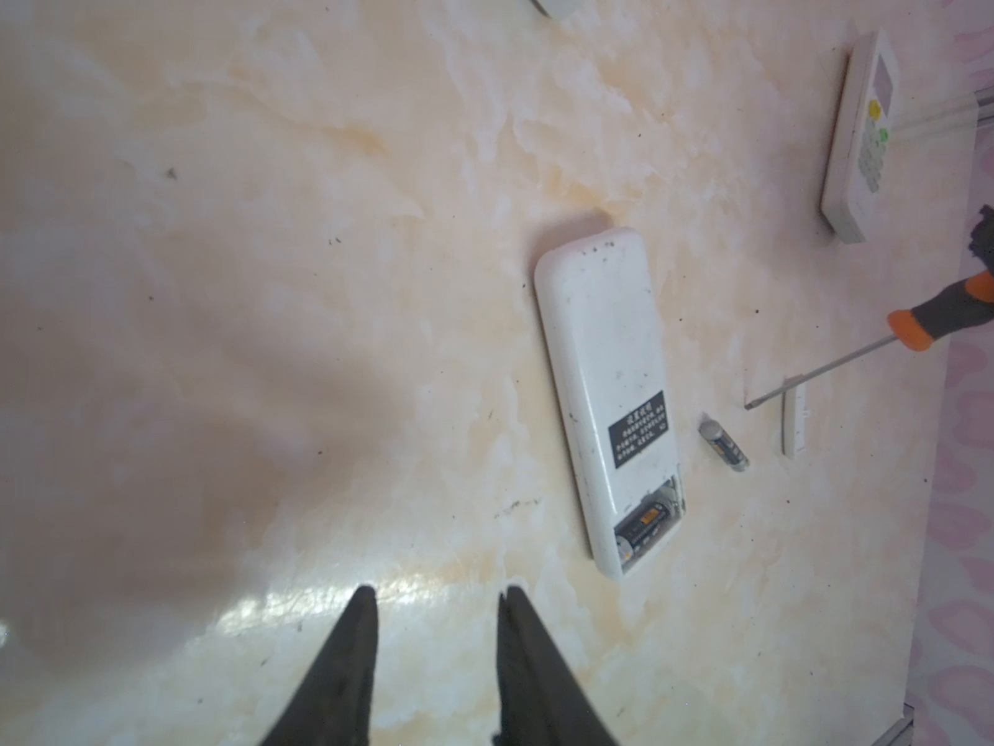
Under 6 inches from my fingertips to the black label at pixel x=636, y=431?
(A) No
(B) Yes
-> B
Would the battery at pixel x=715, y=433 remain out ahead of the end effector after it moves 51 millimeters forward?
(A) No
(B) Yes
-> B
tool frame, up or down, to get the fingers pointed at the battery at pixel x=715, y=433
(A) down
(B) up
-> A
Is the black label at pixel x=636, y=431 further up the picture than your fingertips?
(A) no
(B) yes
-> B
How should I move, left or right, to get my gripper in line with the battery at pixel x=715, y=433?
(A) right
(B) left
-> A
